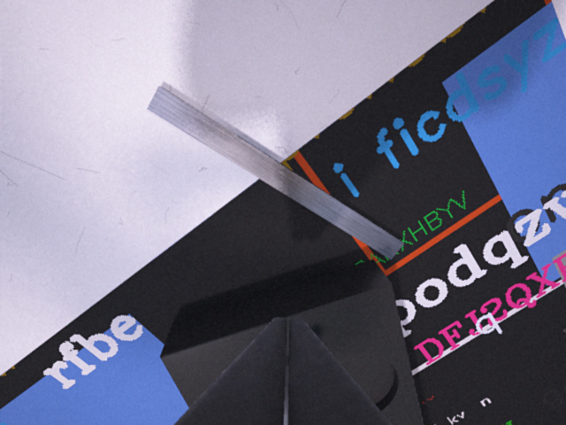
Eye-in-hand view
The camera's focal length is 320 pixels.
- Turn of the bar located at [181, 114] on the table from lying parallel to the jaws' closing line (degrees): 33°
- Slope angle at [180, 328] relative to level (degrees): 90°
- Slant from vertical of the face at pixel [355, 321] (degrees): 90°
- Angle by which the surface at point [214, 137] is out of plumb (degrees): 90°
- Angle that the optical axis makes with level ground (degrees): 70°
